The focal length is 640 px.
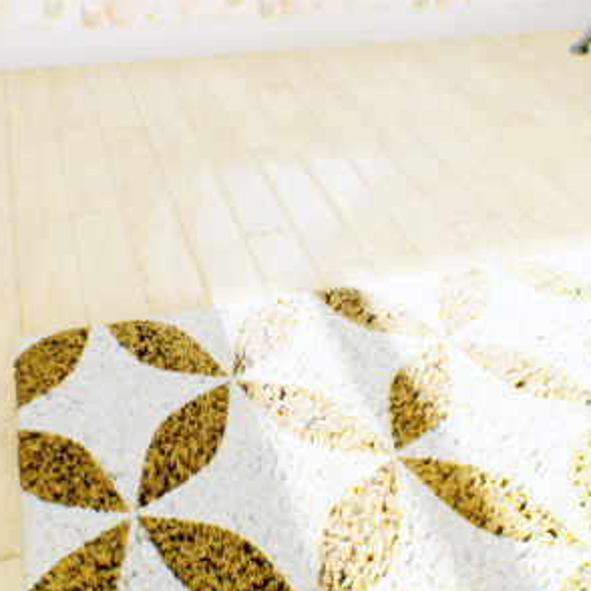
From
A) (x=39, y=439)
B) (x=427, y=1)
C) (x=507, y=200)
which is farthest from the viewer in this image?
(x=427, y=1)

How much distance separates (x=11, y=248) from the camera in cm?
184

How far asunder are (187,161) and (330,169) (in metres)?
0.52

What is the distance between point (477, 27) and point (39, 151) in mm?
2391

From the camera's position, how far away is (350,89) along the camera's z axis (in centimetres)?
287

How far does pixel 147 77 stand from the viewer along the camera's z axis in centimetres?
277

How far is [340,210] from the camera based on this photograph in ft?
7.15

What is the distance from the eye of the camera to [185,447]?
1.41m

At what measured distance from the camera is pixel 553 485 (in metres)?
1.48

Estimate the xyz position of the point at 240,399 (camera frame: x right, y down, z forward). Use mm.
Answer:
(-137, 239, 1501)

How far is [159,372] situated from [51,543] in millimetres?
464

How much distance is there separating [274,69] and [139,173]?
1068 millimetres

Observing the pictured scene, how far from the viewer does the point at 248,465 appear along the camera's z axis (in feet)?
4.57

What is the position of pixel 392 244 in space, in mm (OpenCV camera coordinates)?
(292, -165, 2076)

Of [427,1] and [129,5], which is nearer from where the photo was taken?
[129,5]

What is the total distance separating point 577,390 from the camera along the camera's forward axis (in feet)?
5.48

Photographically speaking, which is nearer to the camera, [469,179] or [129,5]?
[469,179]

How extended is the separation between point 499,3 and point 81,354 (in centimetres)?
294

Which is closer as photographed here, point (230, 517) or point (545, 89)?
point (230, 517)

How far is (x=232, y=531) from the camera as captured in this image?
4.20ft

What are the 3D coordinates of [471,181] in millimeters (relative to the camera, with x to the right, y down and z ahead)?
(614, -413, 2403)

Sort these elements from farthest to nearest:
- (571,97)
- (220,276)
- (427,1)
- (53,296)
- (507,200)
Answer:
1. (427,1)
2. (571,97)
3. (507,200)
4. (220,276)
5. (53,296)

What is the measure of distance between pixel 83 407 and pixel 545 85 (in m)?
2.63
